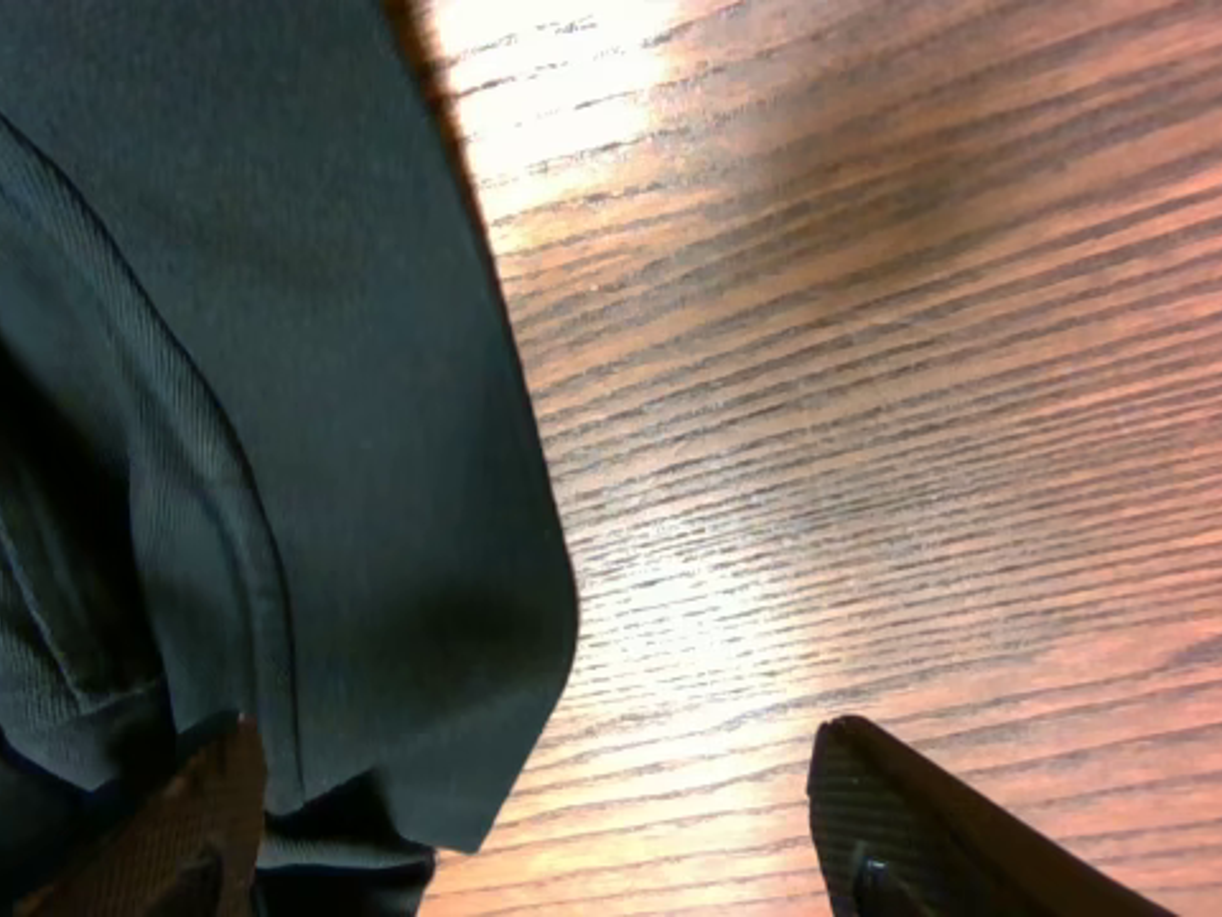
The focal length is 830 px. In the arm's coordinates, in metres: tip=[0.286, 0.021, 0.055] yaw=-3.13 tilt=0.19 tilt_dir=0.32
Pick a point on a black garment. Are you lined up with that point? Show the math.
Black garment: at (138, 475)
Where the gripper would land: (598, 483)
Offset right in the picture: about -0.079 m
Offset up in the picture: about 0.004 m
Picture right, in the arm's axes = (cos(yaw), sin(yaw)) = (cos(-3.13), sin(-3.13)) = (-1.000, -0.012)
Picture up, in the arm's axes = (-sin(yaw), cos(yaw)) = (0.012, -1.000)
Move = offset right * picture right + offset up * picture up = -0.079 * (-1.000, -0.012) + 0.004 * (0.012, -1.000) = (0.079, -0.003) m
Target = tip + move = (0.286, 0.021) + (0.079, -0.003) = (0.365, 0.018) m
Distance to move = sqrt(0.079^2 + (-0.003)^2) = 0.079 m
Lined up (within 0.02 m)? 0.079 >= 0.02, so no
